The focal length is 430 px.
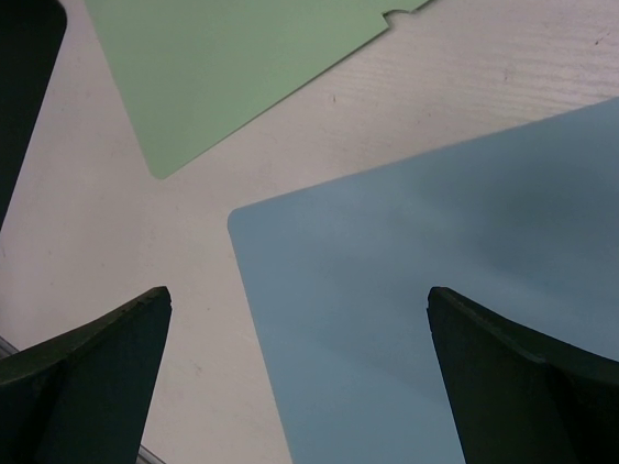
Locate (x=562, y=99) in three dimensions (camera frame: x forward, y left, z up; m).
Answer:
(0.184, -0.108, 0.056)

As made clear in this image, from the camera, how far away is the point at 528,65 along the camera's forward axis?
18.8 cm

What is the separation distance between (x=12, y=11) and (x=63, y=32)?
0.08 meters

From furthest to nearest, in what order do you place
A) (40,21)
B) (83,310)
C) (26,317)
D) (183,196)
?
(26,317) > (83,310) > (40,21) > (183,196)

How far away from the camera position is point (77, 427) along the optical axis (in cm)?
8.7

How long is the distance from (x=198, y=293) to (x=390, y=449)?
16.9 cm

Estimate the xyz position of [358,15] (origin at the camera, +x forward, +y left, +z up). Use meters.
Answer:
(0.221, -0.025, 0.111)

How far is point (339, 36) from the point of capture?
22.9cm

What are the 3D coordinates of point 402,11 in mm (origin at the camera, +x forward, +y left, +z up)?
(210, -46, 108)

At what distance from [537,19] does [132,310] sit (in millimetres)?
195

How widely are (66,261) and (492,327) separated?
0.41 m

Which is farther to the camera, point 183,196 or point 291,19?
point 183,196

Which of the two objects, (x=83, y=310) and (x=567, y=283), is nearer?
(x=567, y=283)

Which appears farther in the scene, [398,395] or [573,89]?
[398,395]

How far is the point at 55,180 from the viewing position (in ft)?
1.29

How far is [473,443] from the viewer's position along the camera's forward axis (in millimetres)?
112

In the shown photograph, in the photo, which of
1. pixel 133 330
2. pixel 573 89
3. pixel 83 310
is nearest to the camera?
pixel 133 330

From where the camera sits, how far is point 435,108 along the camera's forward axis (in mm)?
211

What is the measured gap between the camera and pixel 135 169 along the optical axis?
33.3 cm

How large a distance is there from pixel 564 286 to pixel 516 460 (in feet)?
0.43

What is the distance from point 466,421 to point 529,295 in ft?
0.36

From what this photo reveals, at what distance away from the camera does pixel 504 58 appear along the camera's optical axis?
0.630ft

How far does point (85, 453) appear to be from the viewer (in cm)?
9.0
